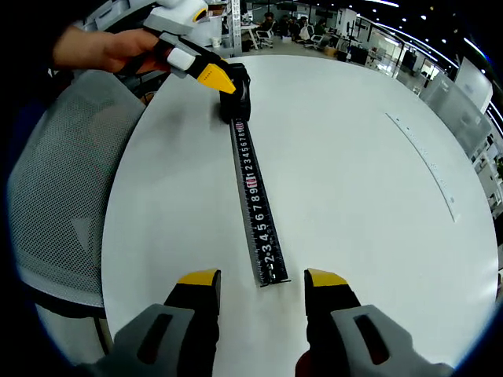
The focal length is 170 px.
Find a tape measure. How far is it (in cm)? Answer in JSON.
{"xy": [264, 247], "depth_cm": 13.9}
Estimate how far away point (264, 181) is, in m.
0.189
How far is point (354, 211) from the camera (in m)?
0.168
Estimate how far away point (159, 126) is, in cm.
25.6
